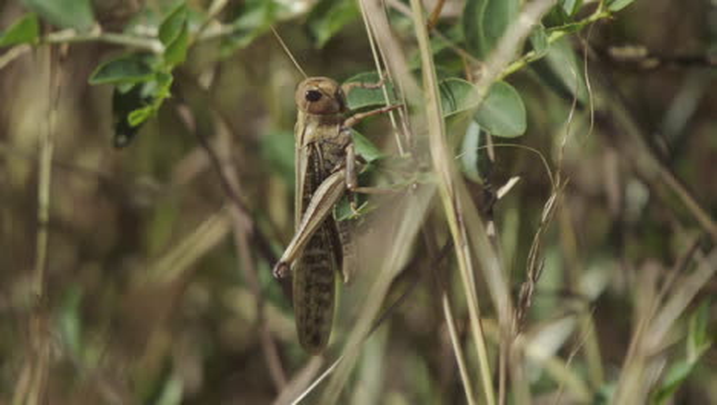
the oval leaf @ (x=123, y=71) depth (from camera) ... 27 cm
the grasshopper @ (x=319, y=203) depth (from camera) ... 27 cm
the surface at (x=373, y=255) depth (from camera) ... 27 cm
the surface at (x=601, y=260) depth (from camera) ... 35 cm
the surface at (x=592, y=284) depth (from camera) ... 34 cm
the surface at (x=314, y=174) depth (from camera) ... 28 cm
